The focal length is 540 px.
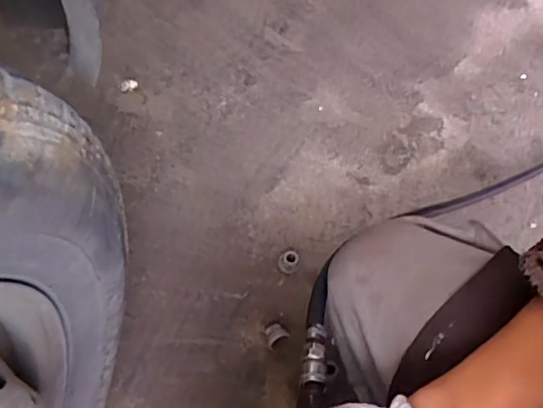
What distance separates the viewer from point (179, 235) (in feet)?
2.578

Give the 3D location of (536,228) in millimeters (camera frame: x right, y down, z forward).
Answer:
(410, 38, 830)

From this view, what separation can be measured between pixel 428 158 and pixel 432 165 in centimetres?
1.5

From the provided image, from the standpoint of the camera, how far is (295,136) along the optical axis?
2.949ft

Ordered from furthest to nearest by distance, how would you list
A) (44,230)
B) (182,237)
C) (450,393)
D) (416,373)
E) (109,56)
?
(109,56), (182,237), (416,373), (450,393), (44,230)

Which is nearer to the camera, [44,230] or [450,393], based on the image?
[44,230]

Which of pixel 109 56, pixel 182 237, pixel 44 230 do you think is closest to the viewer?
pixel 44 230

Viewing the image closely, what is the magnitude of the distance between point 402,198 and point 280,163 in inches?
8.08

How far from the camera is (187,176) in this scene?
844 mm

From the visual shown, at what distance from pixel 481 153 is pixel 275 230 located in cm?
38.5

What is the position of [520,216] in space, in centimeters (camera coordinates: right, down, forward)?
(39.4, 1.9, 84.9)

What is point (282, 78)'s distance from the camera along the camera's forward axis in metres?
0.964

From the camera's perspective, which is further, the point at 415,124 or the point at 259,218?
the point at 415,124

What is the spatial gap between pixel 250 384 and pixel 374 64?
61.3cm

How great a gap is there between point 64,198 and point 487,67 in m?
0.913

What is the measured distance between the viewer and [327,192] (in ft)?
2.835

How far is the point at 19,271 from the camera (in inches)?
11.88

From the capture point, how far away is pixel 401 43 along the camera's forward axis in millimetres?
1037

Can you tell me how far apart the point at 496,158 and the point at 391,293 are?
1.856 feet

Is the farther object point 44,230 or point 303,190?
point 303,190

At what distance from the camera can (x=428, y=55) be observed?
101.0 centimetres

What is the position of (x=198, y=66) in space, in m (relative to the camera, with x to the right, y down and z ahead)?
(-0.132, -0.248, 0.966)

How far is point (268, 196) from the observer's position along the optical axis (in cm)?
84.3
